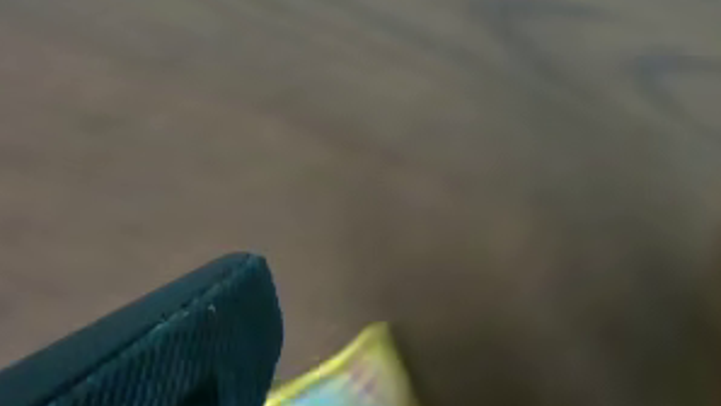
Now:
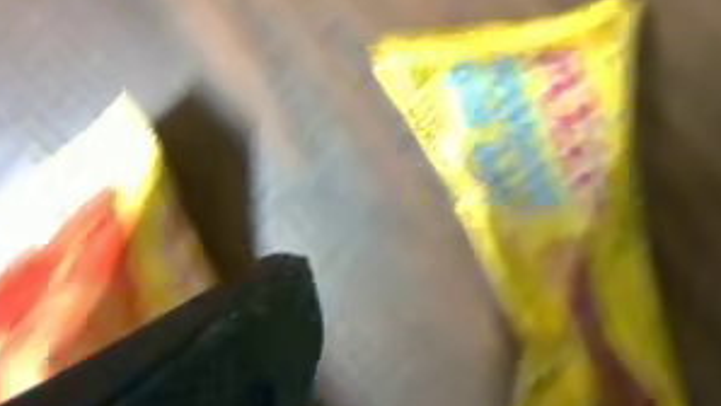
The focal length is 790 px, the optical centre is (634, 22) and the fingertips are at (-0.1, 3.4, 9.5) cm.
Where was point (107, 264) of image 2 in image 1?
out of view
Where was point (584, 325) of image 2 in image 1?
out of view
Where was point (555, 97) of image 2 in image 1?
[355, 382]
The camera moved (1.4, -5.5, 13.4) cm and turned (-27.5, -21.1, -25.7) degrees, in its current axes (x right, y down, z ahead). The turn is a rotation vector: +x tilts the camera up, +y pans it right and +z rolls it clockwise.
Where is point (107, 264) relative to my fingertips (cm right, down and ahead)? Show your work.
Same point in image 1: out of view, so can't triangulate
Estimated depth ≈ 12.7 cm
Right of the camera ≈ -8.6 cm
Down from the camera ≈ 4.0 cm
From the fingertips = (right, down, depth) - fingertips = (-8.6, 4.0, 12.7) - (-0.1, 3.4, 9.5) = (-8.5, 0.6, 3.2) cm
Between the fingers? no
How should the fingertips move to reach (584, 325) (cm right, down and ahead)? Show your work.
Same point in image 1: out of view, so can't triangulate
Estimated depth ≈ 14.0 cm
Right of the camera = (x - centre x) * depth / focal length = (584 - 634) * 14.0 / 790 = -0.9 cm
Down from the camera = (y - centre y) * depth / focal length = (325 - 22) * 14.0 / 790 = 5.4 cm
From the fingertips = (right, down, depth) - fingertips = (-0.9, 5.4, 14.0) - (-0.1, 3.4, 9.5) = (-0.8, 2.0, 4.5) cm
Between the fingers? no
